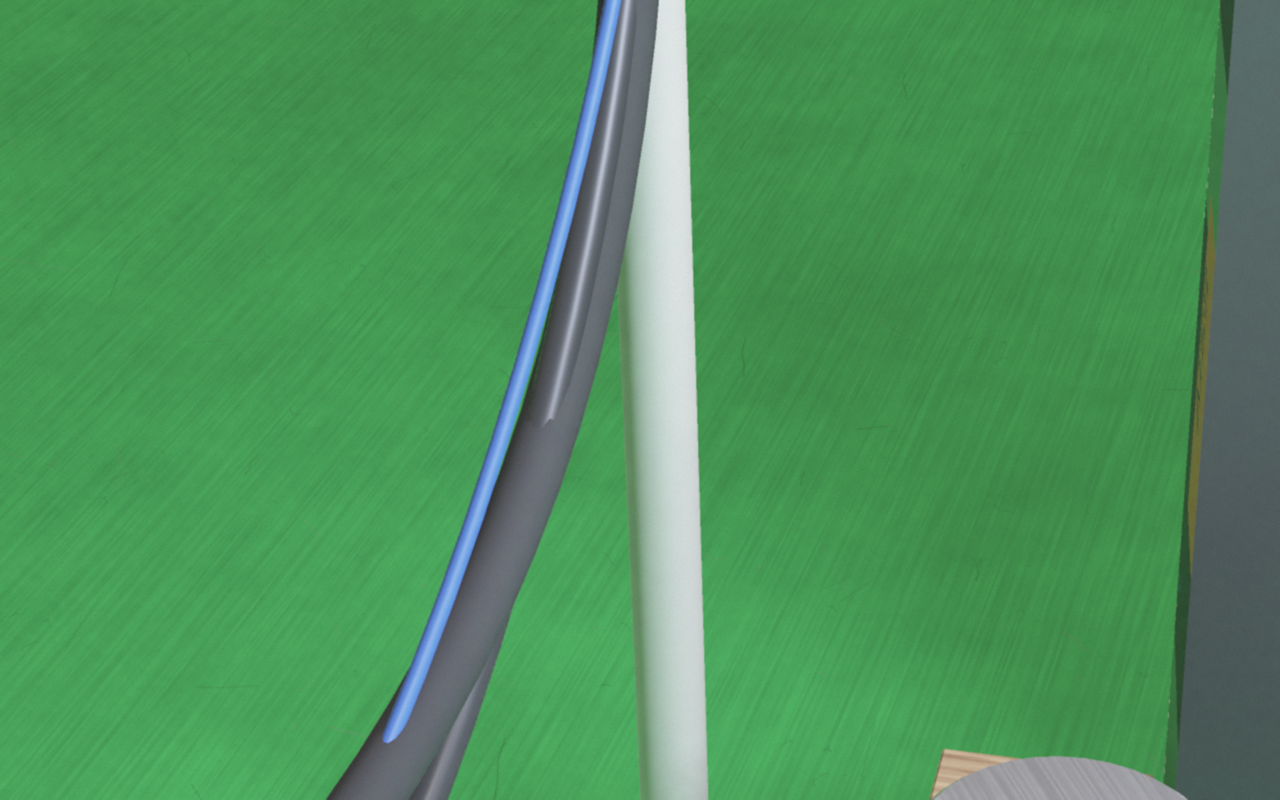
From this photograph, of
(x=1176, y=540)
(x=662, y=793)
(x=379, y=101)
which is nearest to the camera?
(x=662, y=793)

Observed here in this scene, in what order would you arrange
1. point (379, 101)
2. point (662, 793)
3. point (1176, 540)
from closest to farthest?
point (662, 793) < point (1176, 540) < point (379, 101)

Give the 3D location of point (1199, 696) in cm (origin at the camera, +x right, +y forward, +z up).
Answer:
(14.2, 70.4, -7.5)

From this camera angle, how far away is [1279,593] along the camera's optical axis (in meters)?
0.686

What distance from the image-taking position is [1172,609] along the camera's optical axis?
2.906ft

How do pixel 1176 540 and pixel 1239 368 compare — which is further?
pixel 1176 540

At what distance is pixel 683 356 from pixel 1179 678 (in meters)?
0.174

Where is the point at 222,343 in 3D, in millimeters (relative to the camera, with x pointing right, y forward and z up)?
(-160, 1065, 22)

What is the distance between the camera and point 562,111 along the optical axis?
4.085ft

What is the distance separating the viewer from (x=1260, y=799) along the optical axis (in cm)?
71.7

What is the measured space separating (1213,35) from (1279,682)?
0.652 m

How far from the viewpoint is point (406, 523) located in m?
0.947

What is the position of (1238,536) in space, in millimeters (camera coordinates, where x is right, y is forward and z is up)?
(147, 679, -33)

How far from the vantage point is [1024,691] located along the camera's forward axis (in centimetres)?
85.0

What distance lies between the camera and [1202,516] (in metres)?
0.678

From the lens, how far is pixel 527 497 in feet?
1.876

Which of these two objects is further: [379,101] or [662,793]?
[379,101]

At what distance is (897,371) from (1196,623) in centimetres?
34.3

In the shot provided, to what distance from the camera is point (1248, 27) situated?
0.614 m

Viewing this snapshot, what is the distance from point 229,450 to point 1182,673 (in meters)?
0.407

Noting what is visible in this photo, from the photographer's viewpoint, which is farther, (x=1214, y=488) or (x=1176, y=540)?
(x=1176, y=540)

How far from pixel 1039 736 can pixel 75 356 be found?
42.3 cm

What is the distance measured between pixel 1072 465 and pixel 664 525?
1.099 feet
